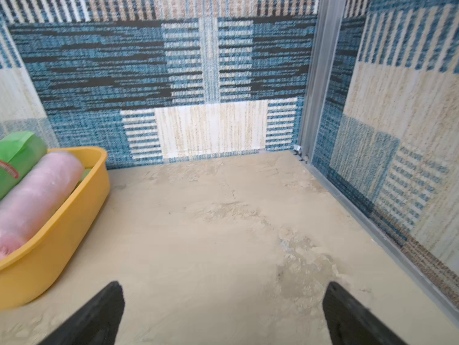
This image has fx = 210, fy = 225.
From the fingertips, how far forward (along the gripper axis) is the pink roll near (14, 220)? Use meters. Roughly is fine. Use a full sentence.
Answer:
Along the tool axis, the pink roll near (14, 220) sits beyond the tool tip by 0.10m.
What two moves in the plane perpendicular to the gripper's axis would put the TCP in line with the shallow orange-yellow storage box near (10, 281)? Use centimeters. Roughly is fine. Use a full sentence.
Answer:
The in-plane displacement from the gripper axis to the shallow orange-yellow storage box near (10, 281) amounts to 19cm to the left and 7cm down.
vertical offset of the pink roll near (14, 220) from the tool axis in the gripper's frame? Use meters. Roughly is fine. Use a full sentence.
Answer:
The up/down offset of the pink roll near (14, 220) from the tool axis, in the gripper frame, is 0.03m down.
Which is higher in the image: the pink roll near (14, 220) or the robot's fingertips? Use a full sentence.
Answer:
The pink roll near (14, 220) is higher in the image.
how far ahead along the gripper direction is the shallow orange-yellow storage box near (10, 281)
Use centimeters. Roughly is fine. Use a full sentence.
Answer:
The shallow orange-yellow storage box near (10, 281) lies ahead of the gripper tips, along the gripper axis, by 6cm.
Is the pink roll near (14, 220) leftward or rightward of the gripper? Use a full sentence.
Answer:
From the hand's current position, the pink roll near (14, 220) is to the left.
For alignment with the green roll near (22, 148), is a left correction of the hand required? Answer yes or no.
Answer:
yes
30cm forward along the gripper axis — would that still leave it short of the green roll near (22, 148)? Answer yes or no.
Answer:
no
